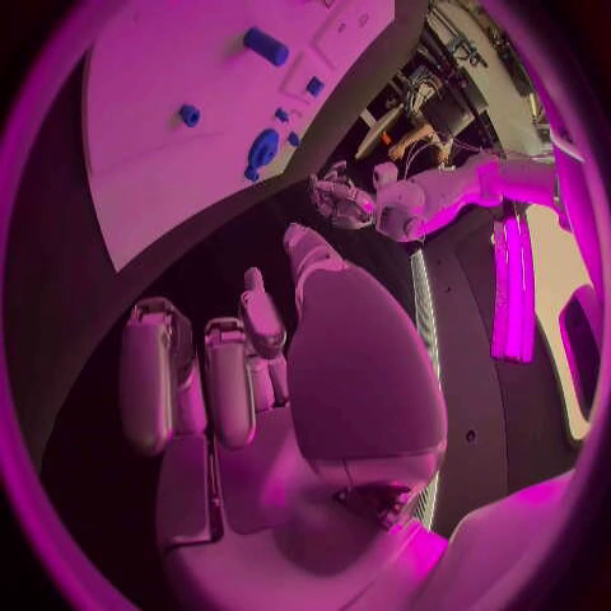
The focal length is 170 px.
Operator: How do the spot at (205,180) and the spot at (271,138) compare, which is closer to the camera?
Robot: the spot at (205,180)
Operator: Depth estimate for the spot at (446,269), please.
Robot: 179.6 cm
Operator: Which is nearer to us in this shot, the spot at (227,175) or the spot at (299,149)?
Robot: the spot at (227,175)
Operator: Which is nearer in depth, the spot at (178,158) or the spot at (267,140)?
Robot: the spot at (178,158)
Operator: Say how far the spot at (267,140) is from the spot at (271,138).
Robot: 0.8 cm
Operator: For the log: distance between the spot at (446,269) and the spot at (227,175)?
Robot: 262.1 cm
